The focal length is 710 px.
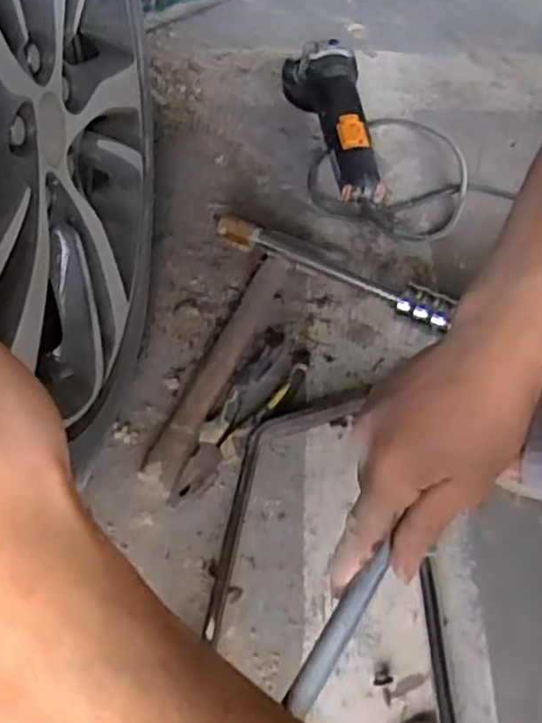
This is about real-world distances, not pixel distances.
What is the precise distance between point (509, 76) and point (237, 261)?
546mm

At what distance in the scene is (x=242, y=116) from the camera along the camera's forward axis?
3.244ft

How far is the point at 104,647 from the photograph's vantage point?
0.570 ft

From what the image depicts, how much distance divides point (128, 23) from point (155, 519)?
1.534 feet

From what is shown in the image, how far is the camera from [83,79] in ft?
1.816

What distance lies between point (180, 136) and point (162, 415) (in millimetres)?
435

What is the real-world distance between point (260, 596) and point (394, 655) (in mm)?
117

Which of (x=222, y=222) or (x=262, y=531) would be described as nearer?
(x=262, y=531)

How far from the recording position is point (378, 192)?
88.9cm

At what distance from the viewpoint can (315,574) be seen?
64.3cm

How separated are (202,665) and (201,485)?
50.0 centimetres

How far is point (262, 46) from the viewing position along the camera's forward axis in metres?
1.110

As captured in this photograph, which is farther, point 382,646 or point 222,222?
point 222,222

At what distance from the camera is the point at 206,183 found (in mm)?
913

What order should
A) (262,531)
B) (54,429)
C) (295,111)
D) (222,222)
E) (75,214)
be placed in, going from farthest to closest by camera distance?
(295,111) > (222,222) > (262,531) > (75,214) > (54,429)

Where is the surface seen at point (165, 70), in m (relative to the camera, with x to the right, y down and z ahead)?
(-0.165, -0.457, 1.049)

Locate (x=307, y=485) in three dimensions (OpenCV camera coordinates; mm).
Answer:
(35, 109, 687)

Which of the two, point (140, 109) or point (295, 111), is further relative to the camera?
point (295, 111)

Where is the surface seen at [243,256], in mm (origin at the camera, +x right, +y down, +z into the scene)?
(-32, -130, 833)

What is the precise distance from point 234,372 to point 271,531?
0.164 meters

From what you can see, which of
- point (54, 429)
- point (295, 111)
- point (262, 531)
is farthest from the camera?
point (295, 111)

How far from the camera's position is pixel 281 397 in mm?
710

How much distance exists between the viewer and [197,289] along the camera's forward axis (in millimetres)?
811
